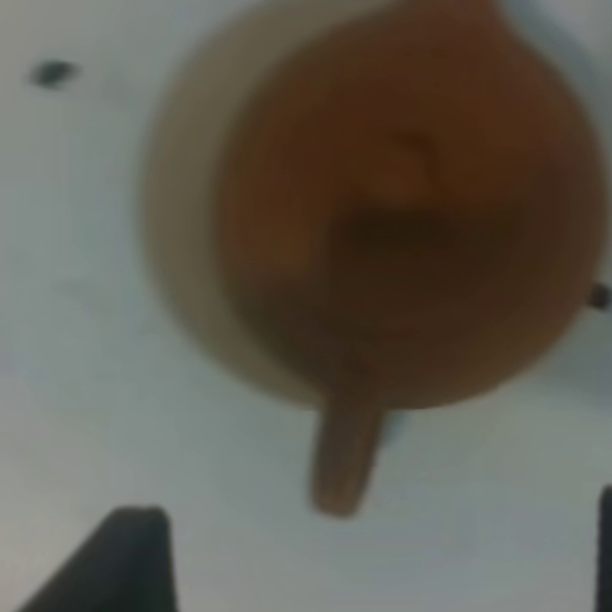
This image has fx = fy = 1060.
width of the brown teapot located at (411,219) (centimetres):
8
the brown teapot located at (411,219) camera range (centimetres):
21
